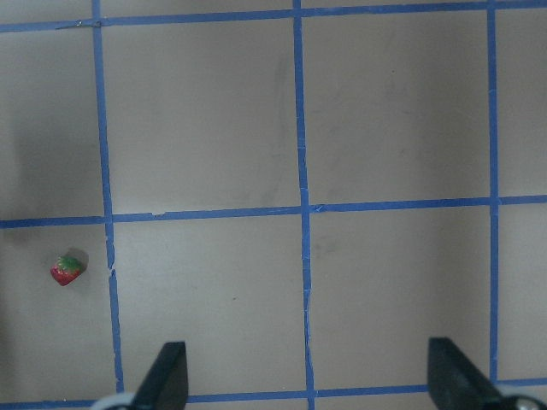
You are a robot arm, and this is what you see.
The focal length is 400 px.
Operator: In this picture, how far from the camera is point 131,108? I need it in inches. No need to be exact. Write numbers in words.
Robot: Nineteen inches.
Operator: I need to know: is point 39,49 over 40 inches from the camera?
Robot: No.
Operator: How much distance separates the camera from point 84,54? I need it in inches. No need to be exact. Write numbers in words.
Robot: Nineteen inches.
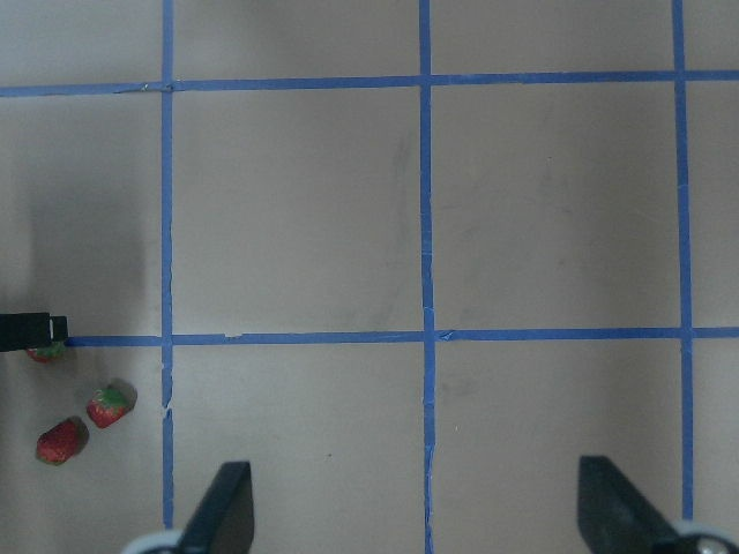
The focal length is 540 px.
Operator: In this picture, how far from the camera is point 652,369? I need it in inches. No need to be exact. Write numbers in words.
Robot: Nineteen inches.
Operator: I need to know: is point 537,171 over 32 inches from the camera?
Robot: No.
Operator: How much distance separates the camera from point 622,226? I need it in inches. No need to be exact. Write numbers in words.
Robot: Nineteen inches.
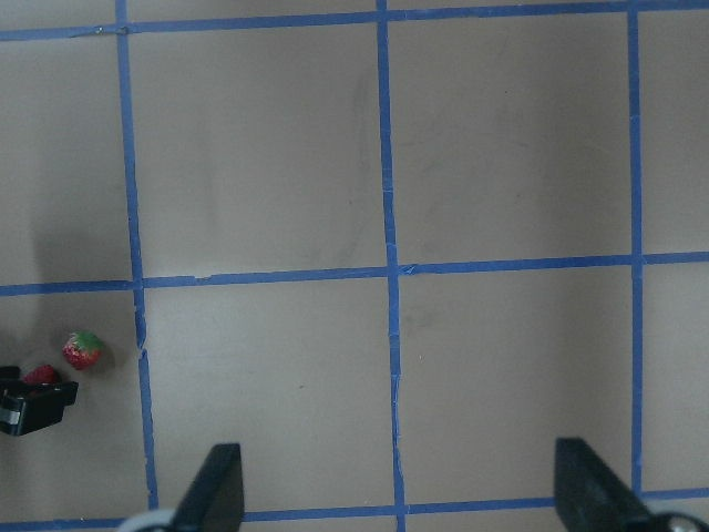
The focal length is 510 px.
Operator: In this picture, how far from the camera is point 588,217? I need it in inches. No need to be exact. Write numbers in words.
Robot: Nineteen inches.
Operator: I need to know: is point 187,155 over 40 inches from the camera?
Robot: No.
Operator: How much distance separates the camera from point 503,355? I need it in inches. No need to be exact. Write numbers in words.
Robot: Twenty inches.
